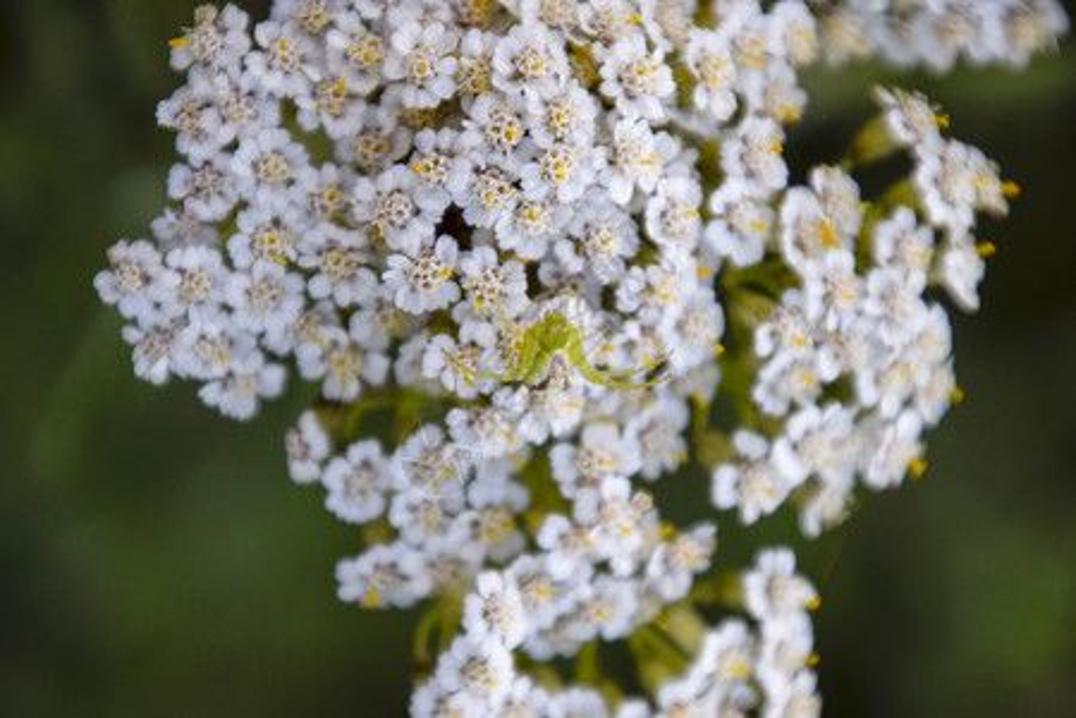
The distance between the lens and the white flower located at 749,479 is 10 cm.
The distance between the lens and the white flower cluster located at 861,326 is 10 cm.
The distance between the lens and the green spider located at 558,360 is 9 cm.
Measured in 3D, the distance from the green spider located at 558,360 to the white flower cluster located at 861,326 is 2 cm.
